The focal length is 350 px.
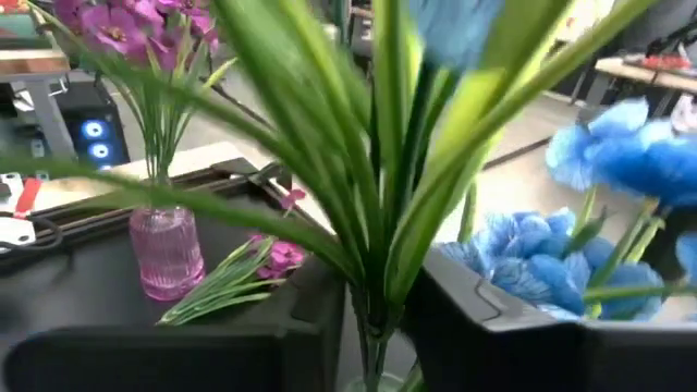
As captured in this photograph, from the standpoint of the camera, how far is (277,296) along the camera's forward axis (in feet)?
0.220

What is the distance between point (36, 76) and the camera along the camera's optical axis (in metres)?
1.113

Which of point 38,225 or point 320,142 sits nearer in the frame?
point 320,142

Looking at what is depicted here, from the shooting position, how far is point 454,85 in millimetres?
71

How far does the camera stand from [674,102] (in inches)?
85.20

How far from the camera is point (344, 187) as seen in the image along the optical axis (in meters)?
0.079

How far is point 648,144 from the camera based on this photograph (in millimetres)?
95

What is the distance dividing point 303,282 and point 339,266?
0.011 meters

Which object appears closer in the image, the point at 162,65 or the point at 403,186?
the point at 403,186

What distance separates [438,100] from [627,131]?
6.9cm

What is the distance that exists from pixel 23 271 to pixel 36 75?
41.71 inches

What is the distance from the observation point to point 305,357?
47mm

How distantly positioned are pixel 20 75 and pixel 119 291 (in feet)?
3.759

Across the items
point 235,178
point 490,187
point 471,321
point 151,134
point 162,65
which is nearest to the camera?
point 471,321

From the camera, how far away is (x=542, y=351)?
0.043 meters

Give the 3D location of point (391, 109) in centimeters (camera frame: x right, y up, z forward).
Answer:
(0.9, 1.7, 7.4)

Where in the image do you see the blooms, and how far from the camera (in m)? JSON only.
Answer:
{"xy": [610, 154], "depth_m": 0.099}

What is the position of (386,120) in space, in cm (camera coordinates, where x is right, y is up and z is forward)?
(0.8, 1.5, 7.5)
